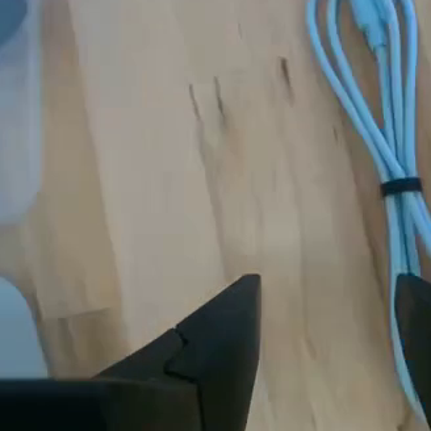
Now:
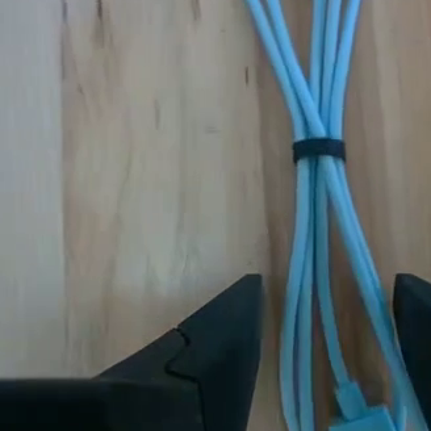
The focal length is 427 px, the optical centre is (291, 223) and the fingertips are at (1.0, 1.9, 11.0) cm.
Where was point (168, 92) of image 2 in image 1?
[279, 158]
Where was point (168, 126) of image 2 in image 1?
[283, 184]
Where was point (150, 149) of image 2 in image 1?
[273, 202]
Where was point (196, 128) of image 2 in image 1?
[304, 181]
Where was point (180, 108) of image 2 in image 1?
[290, 169]
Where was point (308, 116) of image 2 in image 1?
[388, 162]
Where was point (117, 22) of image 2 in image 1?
[234, 112]
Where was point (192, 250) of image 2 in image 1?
[314, 266]
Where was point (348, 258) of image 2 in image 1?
out of view
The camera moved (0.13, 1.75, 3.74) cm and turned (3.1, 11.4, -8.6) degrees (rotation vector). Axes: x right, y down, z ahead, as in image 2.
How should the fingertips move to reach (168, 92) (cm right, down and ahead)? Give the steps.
In image 1: (279, 158)
Lens distortion: small
With the camera's turn undone = (279, 158) rotated by (-3.1, -11.4, 8.6) degrees = (201, 173)
Parallax in y = 173 - 92 = 81 px
Pixels from centre = 173 - 223 = -50 px
Depth = (focal length * move down - pixels from centre * move ahead) / parallax = (427 * 1.75 - (-50) * 3.74) / 81 = (747.25 - (-187)) / 81 = 934.25 / 81 = 11.5 cm
Right of the camera = (x - centre x) * depth / focal length = (168 - 291) * 11.5 / 427 = -3.3 cm
Down from the camera = (y - centre y) * depth / focal length = (92 - 223) * 11.5 / 427 = -3.5 cm
Offset = (right, down, depth) - fingertips = (-3.3, -3.5, 11.5) - (1.0, 1.9, 11.0) = (-4.3, -5.4, 0.5) cm
Would closing now pinch that exact spot? no
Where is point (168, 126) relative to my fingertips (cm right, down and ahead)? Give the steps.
In image 1: (283, 184)
Lens distortion: small
With the camera's turn undone = (283, 184) rotated by (-3.1, -11.4, 8.6) degrees = (201, 199)
Parallax in y = 199 - 126 = 73 px
Pixels from centre = 199 - 223 = -24 px
Depth = (focal length * move down - pixels from centre * move ahead) / parallax = (427 * 1.75 - (-24) * 3.74) / 73 = (747.25 - (-89.76)) / 73 = 837.01 / 73 = 11.5 cm
Right of the camera = (x - centre x) * depth / focal length = (168 - 291) * 11.5 / 427 = -3.3 cm
Down from the camera = (y - centre y) * depth / focal length = (126 - 223) * 11.5 / 427 = -2.6 cm
Offset = (right, down, depth) - fingertips = (-3.3, -2.6, 11.5) - (1.0, 1.9, 11.0) = (-4.3, -4.5, 0.5) cm
Would closing now pinch that exact spot? no
